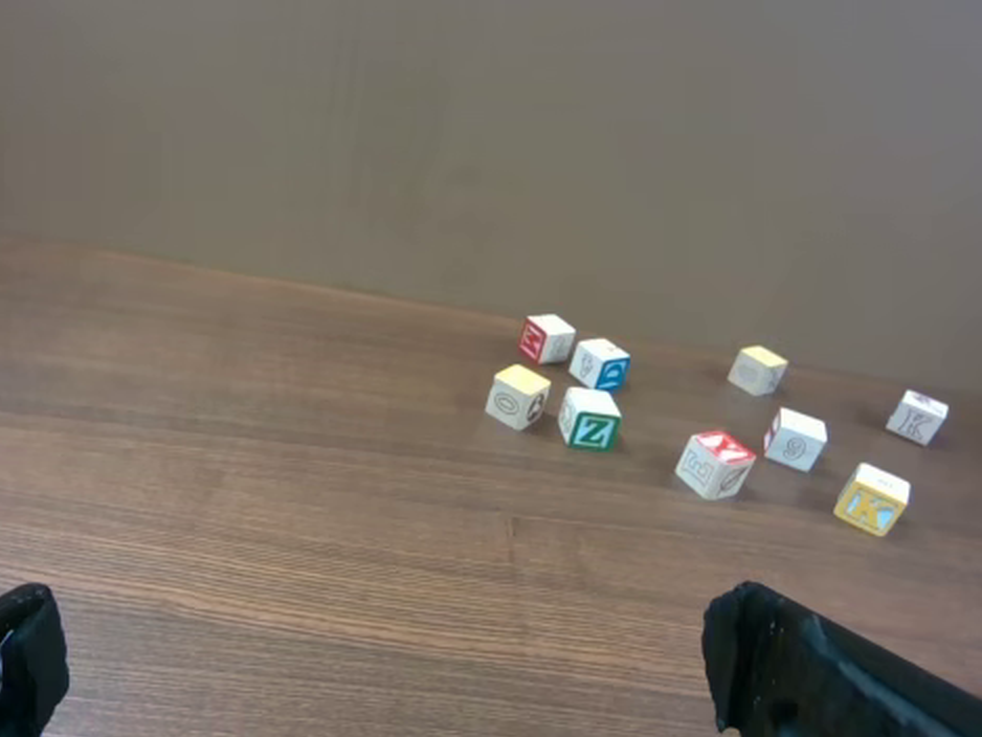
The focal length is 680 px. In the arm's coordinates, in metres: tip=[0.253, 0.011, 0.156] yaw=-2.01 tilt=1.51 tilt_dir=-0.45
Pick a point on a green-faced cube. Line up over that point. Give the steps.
Green-faced cube: pixel (589, 415)
Going straight down, the gripper lands: below the image
Offset right in the image ≈ 0.153 m
Offset up in the image ≈ 0.311 m
Image right, in the arm's axes = (cos(yaw), sin(yaw)) = (cos(-2.01), sin(-2.01)) = (-0.425, -0.905)
Image up, in the arm's axes = (-sin(yaw), cos(yaw)) = (0.905, -0.425)
Move = offset right × image right + offset up × image up = 0.153 × (-0.425, -0.905) + 0.311 × (0.905, -0.425) = (0.216, -0.271) m
New position = tip + move = (0.253, 0.011) + (0.216, -0.271) = (0.469, -0.260) m
Distance to move = √(0.216² + (-0.271)²) = 0.347 m
Already lined up (within 0.02 m)? 0.347 ≥ 0.02, so no
